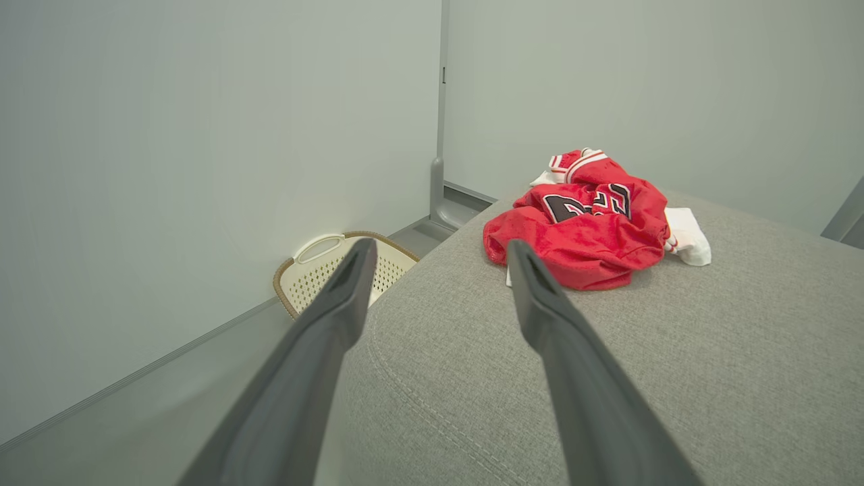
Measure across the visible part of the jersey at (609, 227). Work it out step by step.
True size ≈ 15.5 cm
Opposite edges: (521, 198), (663, 245)
Size in the image = √((663 - 521)² + (245 - 198)²) = 150 px
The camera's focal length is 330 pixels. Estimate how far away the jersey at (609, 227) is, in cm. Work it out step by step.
Distance from the camera = focal length × true size / size in the image = 330 × 15.5 / 150 = 34.1 cm
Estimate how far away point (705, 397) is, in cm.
21.7
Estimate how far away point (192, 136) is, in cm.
43.5
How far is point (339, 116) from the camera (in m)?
0.594
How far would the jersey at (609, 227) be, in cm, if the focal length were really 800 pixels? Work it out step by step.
Distance from the camera = focal length × true size / size in the image = 800 × 15.5 / 150 = 82.7 cm
